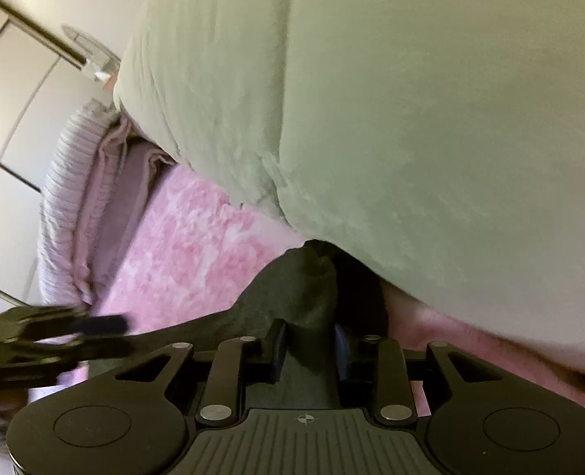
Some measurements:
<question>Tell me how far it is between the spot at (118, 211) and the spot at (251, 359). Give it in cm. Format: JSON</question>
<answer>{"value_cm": 73.2}</answer>
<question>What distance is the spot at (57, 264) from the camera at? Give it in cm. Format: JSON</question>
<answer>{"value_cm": 60.2}</answer>
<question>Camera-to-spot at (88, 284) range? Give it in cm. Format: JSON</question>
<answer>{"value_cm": 70.3}</answer>
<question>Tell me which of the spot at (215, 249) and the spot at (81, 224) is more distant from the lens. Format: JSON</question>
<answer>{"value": "spot at (81, 224)"}</answer>
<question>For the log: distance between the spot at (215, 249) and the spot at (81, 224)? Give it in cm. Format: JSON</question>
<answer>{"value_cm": 47.8}</answer>
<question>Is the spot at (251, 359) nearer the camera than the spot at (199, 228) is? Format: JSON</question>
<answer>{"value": true}</answer>
